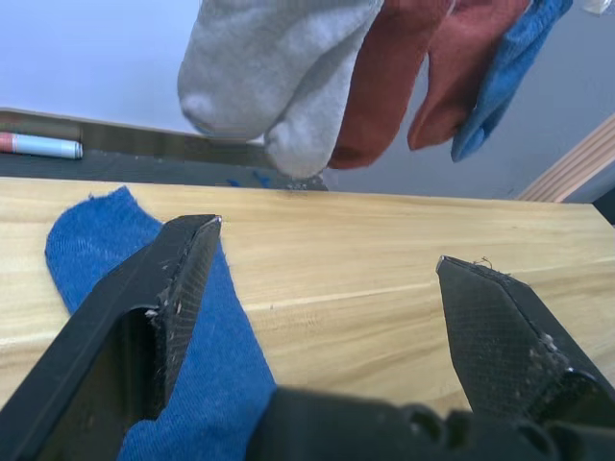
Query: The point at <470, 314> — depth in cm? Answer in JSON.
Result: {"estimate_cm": 8.8}
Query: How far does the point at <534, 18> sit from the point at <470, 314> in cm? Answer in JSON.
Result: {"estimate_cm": 29.1}
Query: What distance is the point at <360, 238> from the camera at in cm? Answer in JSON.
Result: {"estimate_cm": 33.1}
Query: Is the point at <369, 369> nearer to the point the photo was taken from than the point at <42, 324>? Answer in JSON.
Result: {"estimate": false}
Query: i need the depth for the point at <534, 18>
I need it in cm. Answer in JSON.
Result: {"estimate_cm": 27.6}
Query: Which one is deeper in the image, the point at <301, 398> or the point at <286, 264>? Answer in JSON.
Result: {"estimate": "point at <286, 264>"}
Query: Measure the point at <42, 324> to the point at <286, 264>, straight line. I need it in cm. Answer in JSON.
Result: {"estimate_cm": 15.8}
